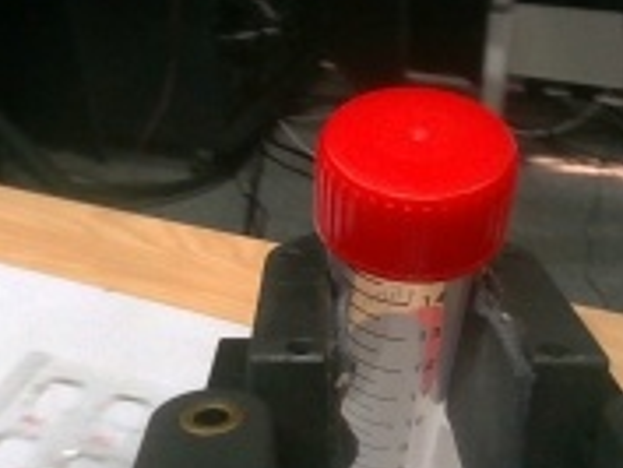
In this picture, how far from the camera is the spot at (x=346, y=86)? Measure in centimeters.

218.6

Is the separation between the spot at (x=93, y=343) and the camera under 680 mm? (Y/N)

Y

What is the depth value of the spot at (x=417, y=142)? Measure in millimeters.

69

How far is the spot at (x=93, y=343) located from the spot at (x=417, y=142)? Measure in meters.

0.328

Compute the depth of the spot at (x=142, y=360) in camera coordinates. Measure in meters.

0.357

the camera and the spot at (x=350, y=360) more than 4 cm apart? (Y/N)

Y

